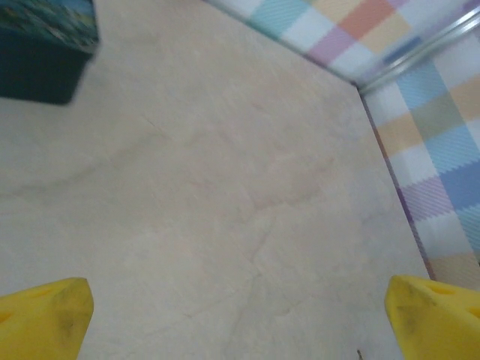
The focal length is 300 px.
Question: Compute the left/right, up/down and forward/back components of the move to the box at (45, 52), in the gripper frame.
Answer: left by 13.0 centimeters, up by 6.4 centimeters, forward by 14.9 centimeters

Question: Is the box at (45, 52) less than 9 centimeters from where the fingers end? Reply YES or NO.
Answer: NO

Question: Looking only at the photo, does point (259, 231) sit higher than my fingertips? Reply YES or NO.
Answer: YES

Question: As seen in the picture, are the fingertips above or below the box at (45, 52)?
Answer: below

